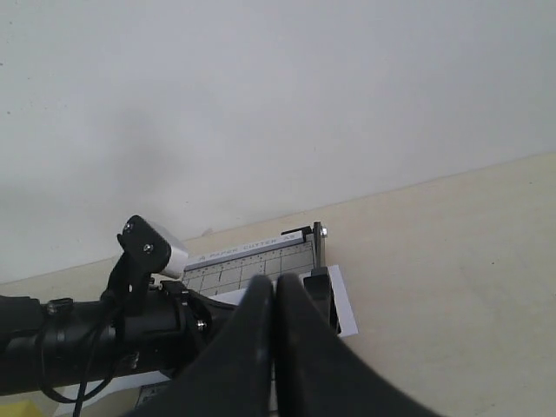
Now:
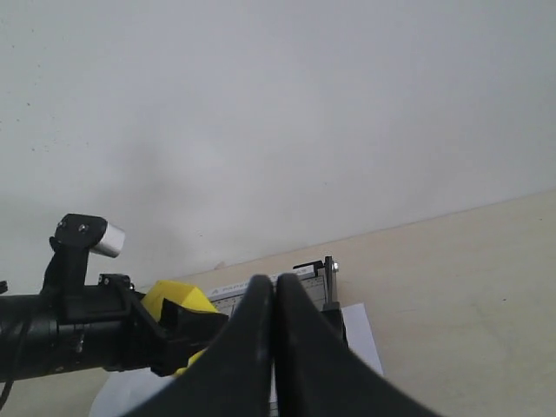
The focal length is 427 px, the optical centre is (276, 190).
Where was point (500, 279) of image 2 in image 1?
[489, 242]
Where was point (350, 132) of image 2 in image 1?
[340, 94]
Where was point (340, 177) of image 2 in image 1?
[329, 141]
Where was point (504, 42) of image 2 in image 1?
out of view
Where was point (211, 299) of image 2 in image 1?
[198, 265]
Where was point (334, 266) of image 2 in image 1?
[323, 231]
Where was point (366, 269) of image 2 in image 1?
[354, 234]
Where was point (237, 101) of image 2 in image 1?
[222, 61]
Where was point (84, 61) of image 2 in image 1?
[58, 17]
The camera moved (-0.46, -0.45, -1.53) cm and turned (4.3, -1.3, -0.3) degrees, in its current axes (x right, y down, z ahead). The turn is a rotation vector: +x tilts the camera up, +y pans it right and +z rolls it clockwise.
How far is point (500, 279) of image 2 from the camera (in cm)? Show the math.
In image 1: (489, 242)
Lens distortion: small
Without the rotation = (489, 242) rotated by (-4.3, 1.3, 0.3) degrees = (504, 277)
Parallax in x = 504 - 500 = 4 px, too small to triangulate
Depth: about 49.3 cm
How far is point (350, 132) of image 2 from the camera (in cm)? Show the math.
In image 1: (340, 94)
Lens distortion: small
Without the rotation = (340, 94) rotated by (-4.3, 1.3, 0.3) degrees = (349, 127)
Parallax in y = 127 - 132 = -5 px, too small to triangulate
Depth: about 62.6 cm
